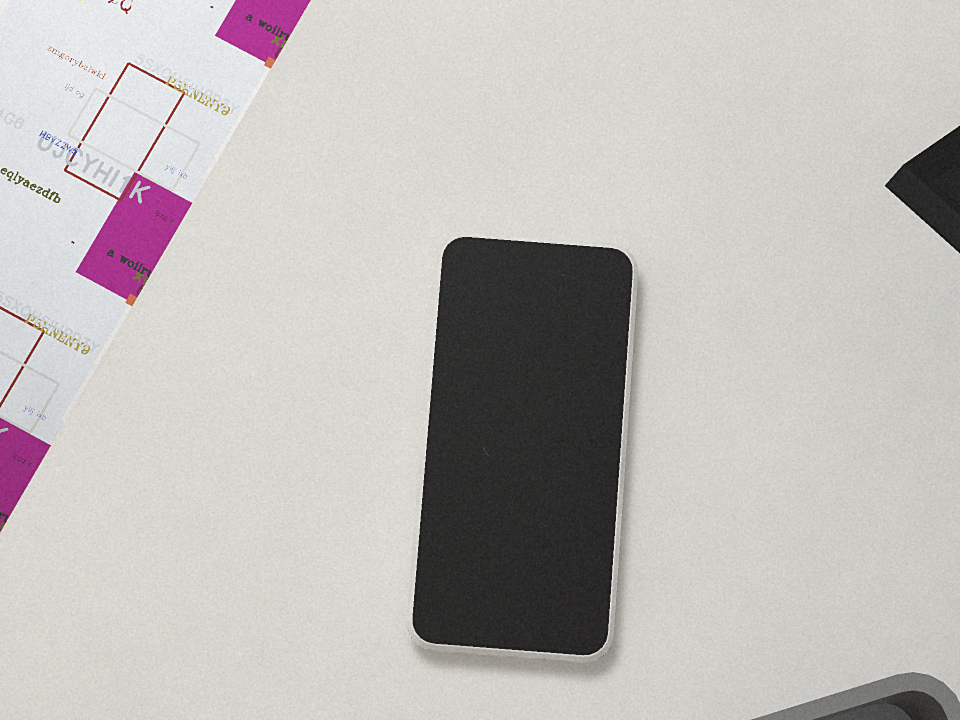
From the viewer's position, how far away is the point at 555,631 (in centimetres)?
89.0

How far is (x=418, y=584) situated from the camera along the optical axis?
0.892 meters

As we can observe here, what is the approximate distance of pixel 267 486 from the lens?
0.907 m

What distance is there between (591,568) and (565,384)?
6.4 cm

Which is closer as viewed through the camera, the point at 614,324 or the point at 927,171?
the point at 927,171

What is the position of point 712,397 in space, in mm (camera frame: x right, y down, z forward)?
(80, 13, 914)

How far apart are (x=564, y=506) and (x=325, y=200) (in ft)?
0.450

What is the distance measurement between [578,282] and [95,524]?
185mm

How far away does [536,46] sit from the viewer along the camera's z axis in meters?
0.938

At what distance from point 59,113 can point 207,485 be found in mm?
760

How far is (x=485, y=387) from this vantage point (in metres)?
0.906

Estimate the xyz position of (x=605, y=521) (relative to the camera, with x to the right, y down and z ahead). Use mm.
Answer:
(43, 55, 897)

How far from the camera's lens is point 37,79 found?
5.338 ft

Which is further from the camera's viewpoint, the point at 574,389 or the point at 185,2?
the point at 185,2

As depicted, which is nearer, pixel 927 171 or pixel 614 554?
pixel 927 171

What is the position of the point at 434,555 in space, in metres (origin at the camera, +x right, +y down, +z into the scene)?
(-0.015, 0.066, 0.894)

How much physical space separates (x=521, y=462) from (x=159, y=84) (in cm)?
78.3

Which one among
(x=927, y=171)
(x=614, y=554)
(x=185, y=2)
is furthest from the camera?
(x=185, y=2)

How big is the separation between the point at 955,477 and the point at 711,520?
8.5 centimetres

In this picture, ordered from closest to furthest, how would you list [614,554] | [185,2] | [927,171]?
[927,171]
[614,554]
[185,2]

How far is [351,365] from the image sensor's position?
915 mm

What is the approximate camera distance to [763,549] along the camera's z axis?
903 millimetres

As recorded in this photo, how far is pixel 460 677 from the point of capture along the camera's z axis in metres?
0.895
